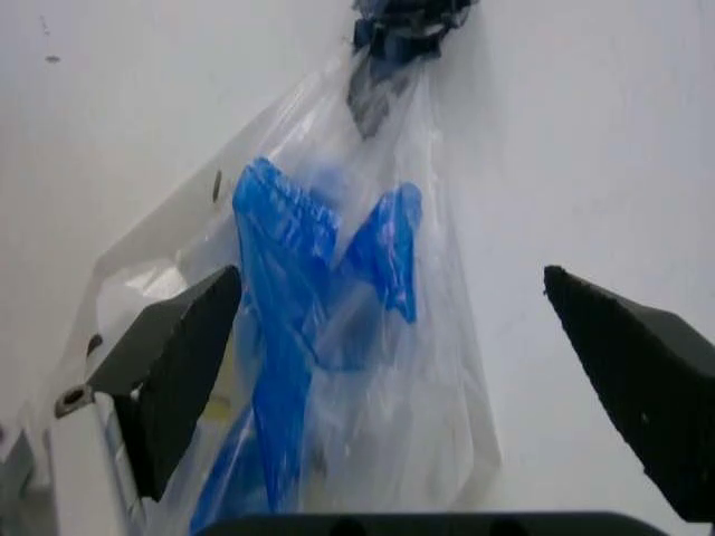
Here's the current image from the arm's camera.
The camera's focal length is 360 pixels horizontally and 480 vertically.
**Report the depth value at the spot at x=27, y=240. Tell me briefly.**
About 280 millimetres.

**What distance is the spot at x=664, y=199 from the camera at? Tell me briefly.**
Its depth is about 204 millimetres.

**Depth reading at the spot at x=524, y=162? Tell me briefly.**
217 millimetres or so.

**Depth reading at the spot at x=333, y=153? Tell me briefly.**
Estimated at 222 millimetres.

